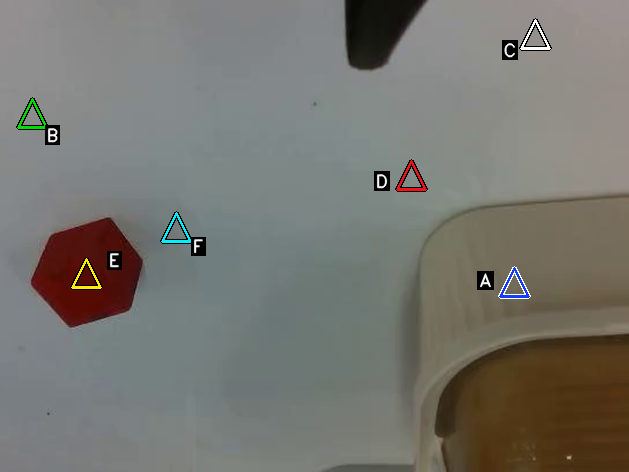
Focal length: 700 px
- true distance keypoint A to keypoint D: 0.104 m
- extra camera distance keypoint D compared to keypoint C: 0.073 m
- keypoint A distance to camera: 0.434 m
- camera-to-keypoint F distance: 0.519 m
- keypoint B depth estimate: 0.451 m
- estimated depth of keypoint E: 0.477 m
